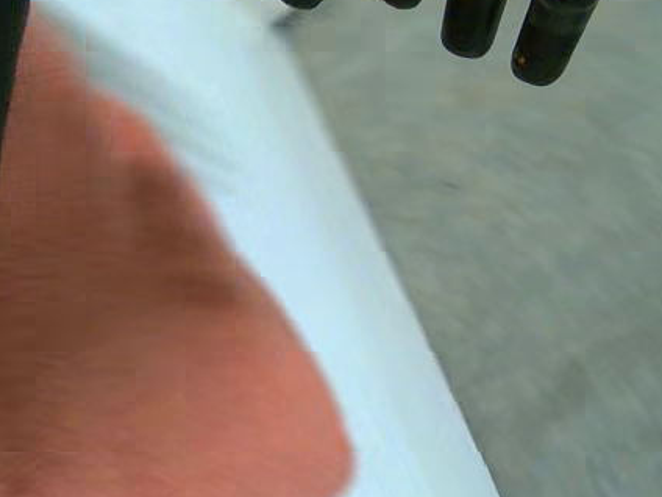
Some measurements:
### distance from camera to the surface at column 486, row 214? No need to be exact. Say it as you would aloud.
Sixty-seven centimetres.

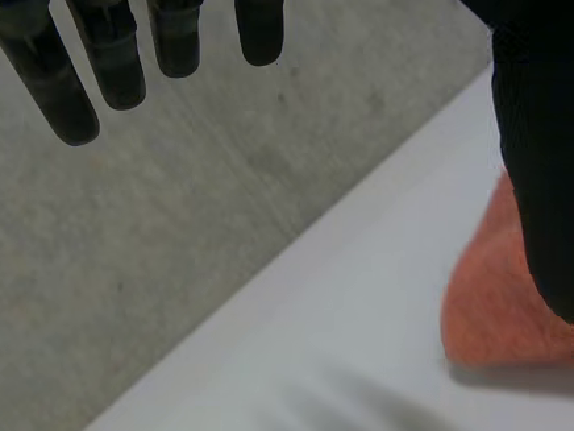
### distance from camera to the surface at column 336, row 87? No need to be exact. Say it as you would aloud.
Seventy-one centimetres.

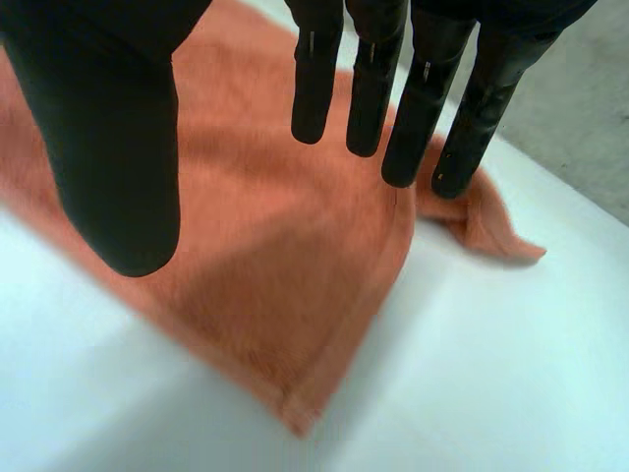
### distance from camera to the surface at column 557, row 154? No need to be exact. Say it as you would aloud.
Fifty-seven centimetres.

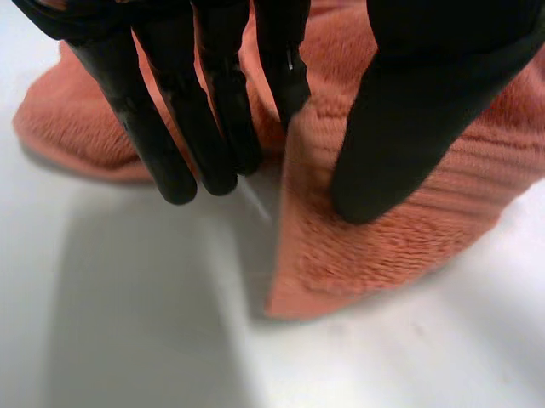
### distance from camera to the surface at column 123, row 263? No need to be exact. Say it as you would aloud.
Fifteen centimetres.

